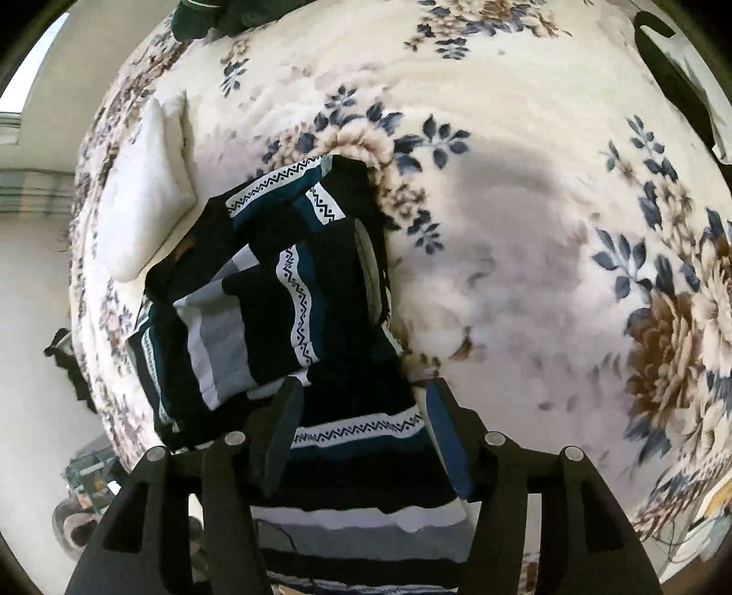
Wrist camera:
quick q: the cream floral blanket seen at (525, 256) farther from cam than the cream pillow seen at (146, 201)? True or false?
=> false
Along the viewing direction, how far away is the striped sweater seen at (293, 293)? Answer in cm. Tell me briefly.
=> About 24.6 centimeters from the camera.
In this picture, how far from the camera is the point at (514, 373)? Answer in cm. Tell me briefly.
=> Maybe 18.9 centimeters.
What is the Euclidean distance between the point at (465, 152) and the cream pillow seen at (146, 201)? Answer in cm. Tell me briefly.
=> Straight line: 38.3 centimeters.
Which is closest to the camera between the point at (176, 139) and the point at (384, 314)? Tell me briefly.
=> Looks like the point at (384, 314).
